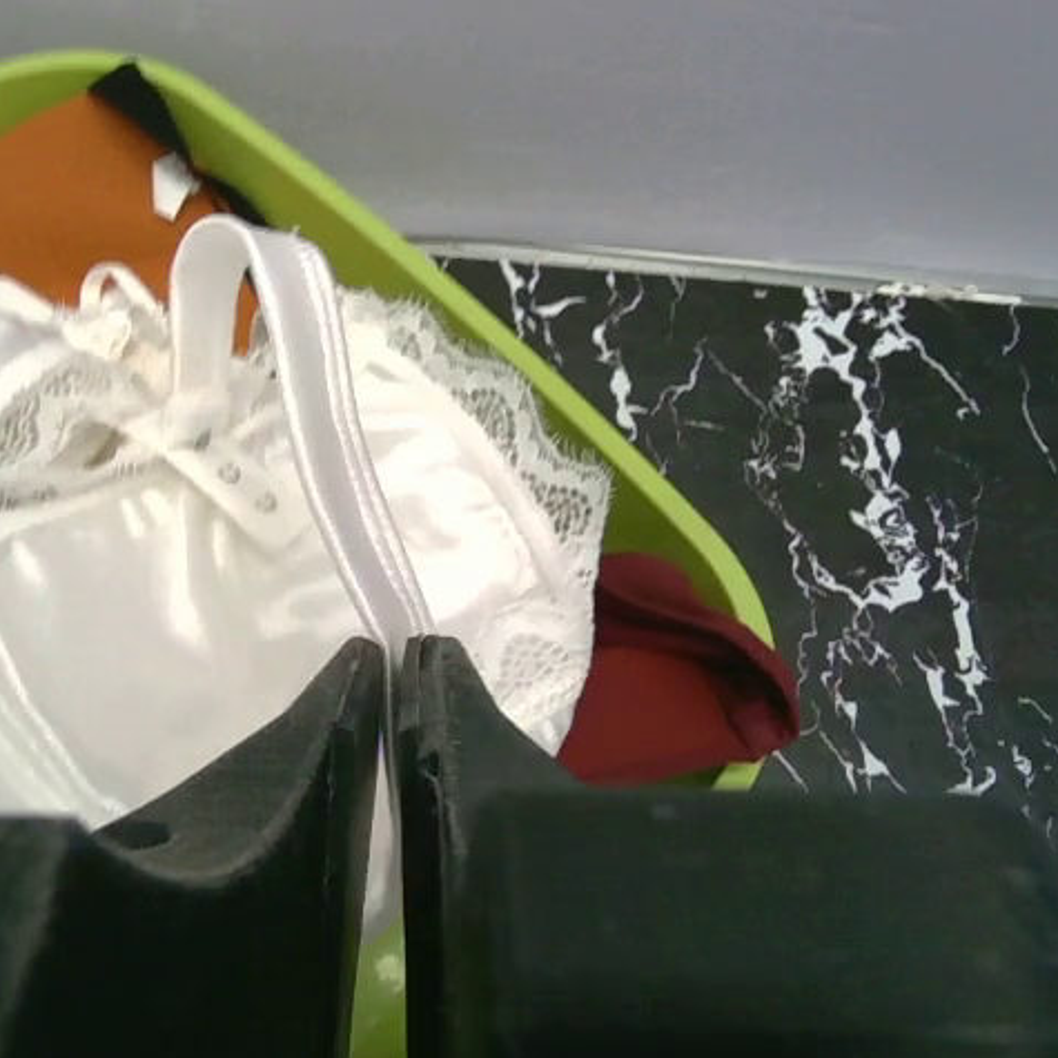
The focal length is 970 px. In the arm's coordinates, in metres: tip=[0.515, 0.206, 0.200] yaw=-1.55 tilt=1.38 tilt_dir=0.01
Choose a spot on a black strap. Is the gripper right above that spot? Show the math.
Black strap: at (125, 90)
Where the gripper would land: (390, 663)
Offset right in the picture ≈ -0.095 m
Offset up in the picture ≈ 0.252 m
Picture right, in the arm's axes = (cos(yaw), sin(yaw)) = (cos(-1.55), sin(-1.55)) = (0.021, -1.000)
Picture up, in the arm's axes = (-sin(yaw), cos(yaw)) = (1.000, 0.021)
Move = offset right × picture right + offset up × picture up = -0.095 × (0.021, -1.000) + 0.252 × (1.000, 0.021) = (0.250, 0.100) m
Target = tip + move = (0.515, 0.206) + (0.250, 0.100) = (0.765, 0.306) m
Length of the move = √(0.250² + 0.100²) = 0.269 m
Lined up (within 0.02 m)? 0.269 ≥ 0.02, so no
